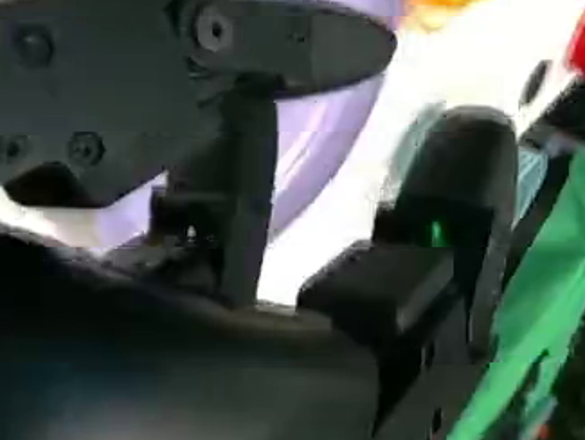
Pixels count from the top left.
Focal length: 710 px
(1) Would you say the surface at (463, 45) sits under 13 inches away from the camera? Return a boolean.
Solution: false
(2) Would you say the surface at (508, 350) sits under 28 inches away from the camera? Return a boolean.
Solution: false
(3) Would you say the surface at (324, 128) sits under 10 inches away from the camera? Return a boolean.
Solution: false
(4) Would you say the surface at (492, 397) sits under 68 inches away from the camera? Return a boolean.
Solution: true
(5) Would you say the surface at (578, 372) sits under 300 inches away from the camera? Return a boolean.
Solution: true
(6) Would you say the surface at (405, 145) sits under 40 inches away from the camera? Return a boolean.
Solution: true
